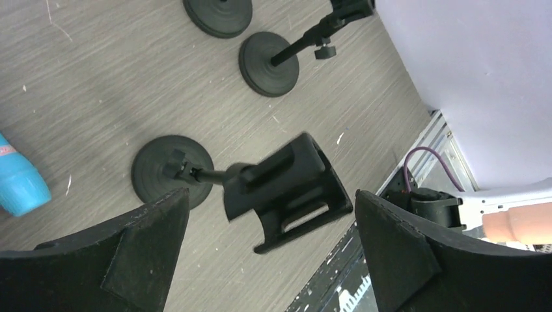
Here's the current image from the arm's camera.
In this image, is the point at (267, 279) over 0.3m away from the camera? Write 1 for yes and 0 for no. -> 1
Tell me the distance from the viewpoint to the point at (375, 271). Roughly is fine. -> 0.12m
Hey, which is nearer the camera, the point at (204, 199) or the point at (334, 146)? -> The point at (204, 199)
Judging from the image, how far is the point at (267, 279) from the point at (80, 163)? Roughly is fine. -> 0.33m
